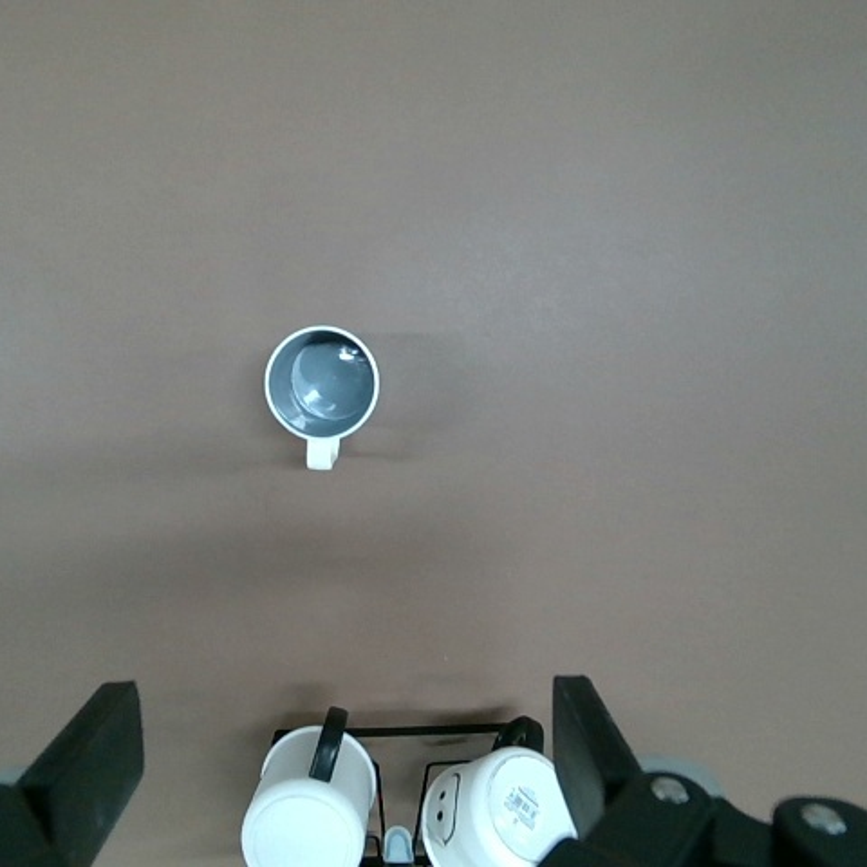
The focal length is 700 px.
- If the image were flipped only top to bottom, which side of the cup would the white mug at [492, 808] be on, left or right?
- right
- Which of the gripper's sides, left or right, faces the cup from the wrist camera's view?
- left
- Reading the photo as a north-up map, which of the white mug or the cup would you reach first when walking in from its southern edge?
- the white mug
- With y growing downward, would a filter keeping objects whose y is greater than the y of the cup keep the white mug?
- yes
